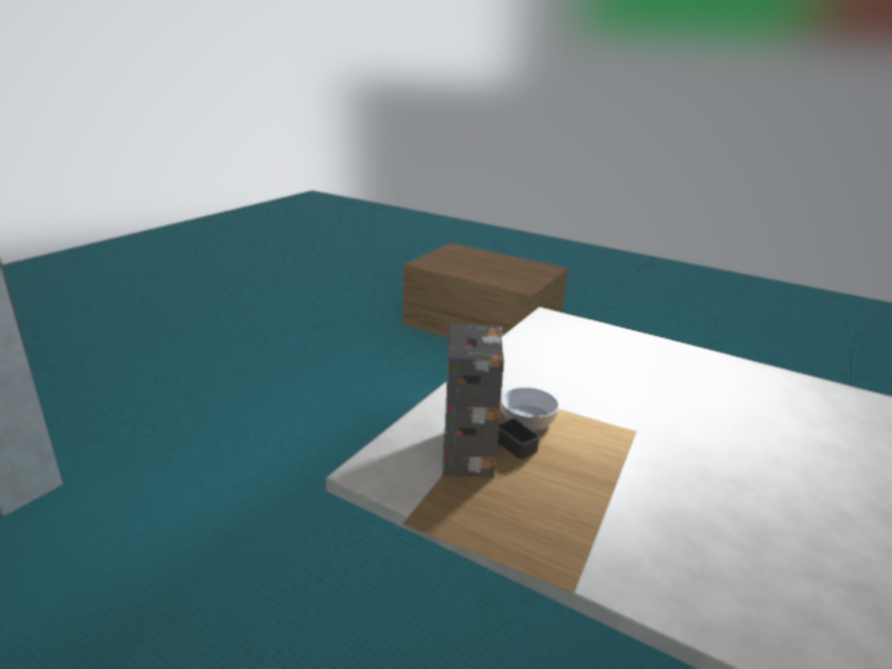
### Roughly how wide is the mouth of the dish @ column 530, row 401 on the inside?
approx. 10.8 centimeters

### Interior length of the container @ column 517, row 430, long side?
approx. 6.9 centimeters

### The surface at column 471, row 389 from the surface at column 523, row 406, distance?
approx. 29.9 centimeters

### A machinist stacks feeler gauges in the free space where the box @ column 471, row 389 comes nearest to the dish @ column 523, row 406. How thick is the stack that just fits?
approx. 3.9 centimeters

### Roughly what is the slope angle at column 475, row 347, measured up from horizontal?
approx. 0°

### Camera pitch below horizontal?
approx. 25°

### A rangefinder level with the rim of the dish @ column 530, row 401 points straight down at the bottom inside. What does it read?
approx. 3.6 centimeters

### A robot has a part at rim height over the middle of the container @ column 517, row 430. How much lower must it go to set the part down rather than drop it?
approx. 3.0 centimeters

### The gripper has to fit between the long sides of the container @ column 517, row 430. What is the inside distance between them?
approx. 4.4 centimeters

